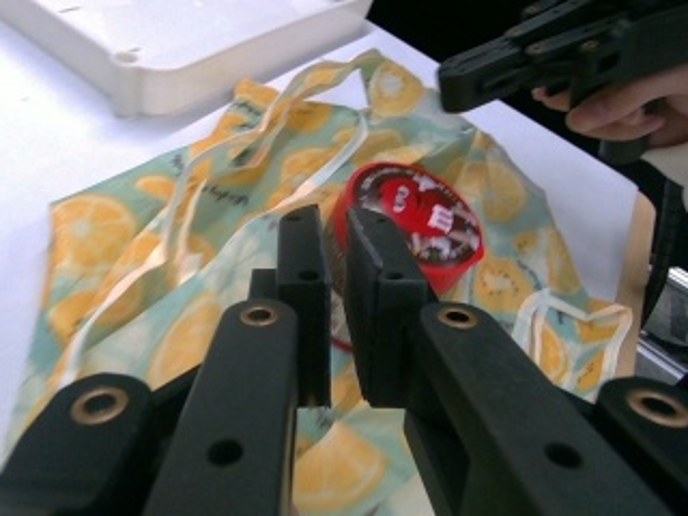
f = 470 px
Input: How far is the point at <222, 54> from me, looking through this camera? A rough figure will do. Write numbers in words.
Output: three hundred six millimetres
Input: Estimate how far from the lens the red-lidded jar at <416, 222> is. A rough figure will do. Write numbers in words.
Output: one hundred ninety-six millimetres
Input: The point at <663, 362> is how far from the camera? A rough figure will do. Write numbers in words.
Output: one thousand three hundred twenty millimetres
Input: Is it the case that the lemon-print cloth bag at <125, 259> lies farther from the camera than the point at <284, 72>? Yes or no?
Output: no
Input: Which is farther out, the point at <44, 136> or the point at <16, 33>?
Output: the point at <16, 33>
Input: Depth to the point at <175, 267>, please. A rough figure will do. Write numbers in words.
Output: one hundred eighty-one millimetres
